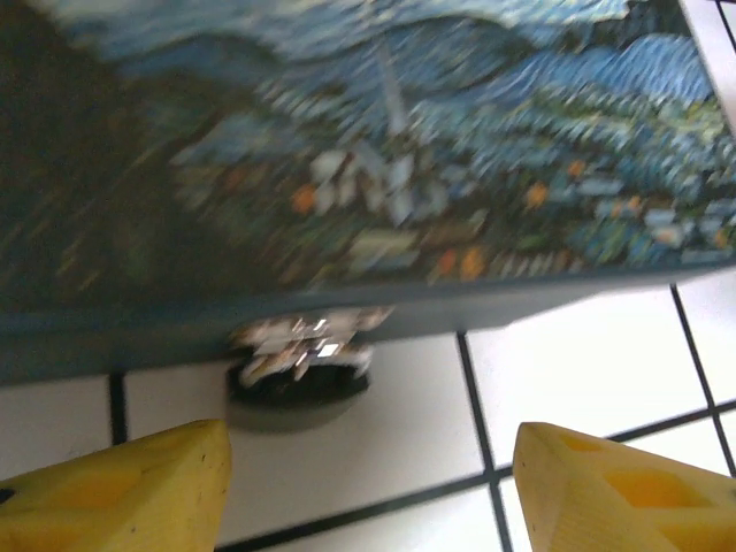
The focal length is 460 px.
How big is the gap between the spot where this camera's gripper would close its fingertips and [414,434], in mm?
44

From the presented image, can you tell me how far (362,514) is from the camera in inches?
4.89

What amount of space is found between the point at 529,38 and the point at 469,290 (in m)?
0.048

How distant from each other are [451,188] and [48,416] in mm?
109

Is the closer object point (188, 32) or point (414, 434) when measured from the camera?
point (188, 32)

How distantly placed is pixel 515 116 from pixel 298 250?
43mm

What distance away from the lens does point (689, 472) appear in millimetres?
69

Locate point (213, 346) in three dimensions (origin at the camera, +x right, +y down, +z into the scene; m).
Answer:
(-0.034, 0.015, 0.102)

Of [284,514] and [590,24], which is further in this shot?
[284,514]

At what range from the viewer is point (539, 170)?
7.1 centimetres

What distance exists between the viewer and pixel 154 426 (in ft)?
0.375

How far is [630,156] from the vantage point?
78mm

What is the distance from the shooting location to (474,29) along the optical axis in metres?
0.075

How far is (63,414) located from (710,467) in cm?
20.9

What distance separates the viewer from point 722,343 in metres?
0.182

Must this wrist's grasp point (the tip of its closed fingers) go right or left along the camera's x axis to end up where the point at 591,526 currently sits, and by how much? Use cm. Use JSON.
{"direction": "right", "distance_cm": 3.1}

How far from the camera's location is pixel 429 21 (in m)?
0.073

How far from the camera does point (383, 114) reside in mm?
65

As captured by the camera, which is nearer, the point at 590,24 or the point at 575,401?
the point at 590,24

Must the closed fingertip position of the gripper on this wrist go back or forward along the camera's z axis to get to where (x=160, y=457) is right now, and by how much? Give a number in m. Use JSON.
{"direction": "back", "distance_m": 0.019}

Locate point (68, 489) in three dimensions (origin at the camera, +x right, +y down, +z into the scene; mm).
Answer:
(-44, 31, 67)

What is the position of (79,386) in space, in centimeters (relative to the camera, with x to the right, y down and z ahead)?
(-7.1, 2.7, 11.2)

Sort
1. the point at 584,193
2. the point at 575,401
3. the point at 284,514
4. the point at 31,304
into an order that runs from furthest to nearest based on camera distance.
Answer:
the point at 575,401
the point at 284,514
the point at 584,193
the point at 31,304

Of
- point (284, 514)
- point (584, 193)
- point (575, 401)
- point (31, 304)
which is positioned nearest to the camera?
point (31, 304)

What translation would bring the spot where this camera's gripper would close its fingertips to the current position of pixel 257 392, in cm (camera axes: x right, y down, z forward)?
(-2.7, -0.7, 1.5)

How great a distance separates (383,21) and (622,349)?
14.8 cm
